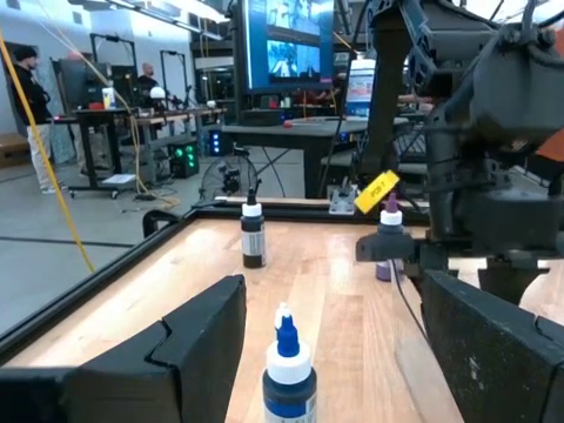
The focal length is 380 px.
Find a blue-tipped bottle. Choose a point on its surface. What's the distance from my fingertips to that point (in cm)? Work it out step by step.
Where the fingertips would meet: pixel (331, 282), depth ≈ 11.0 cm
Blue-tipped bottle: pixel (287, 375), depth ≈ 22.7 cm
Forward = object depth − fingertip depth = 22.7 − 11.0 = 11.7 cm
Right of the fingertips ≈ -1.5 cm
Down from the fingertips ≈ 7.6 cm
Total distance = √(forward² + right² + down²) = √(11.7² + (-1.5)² + 7.6²) = 14.0 cm
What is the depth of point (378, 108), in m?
0.64
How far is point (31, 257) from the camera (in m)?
2.54
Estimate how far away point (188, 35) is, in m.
5.16
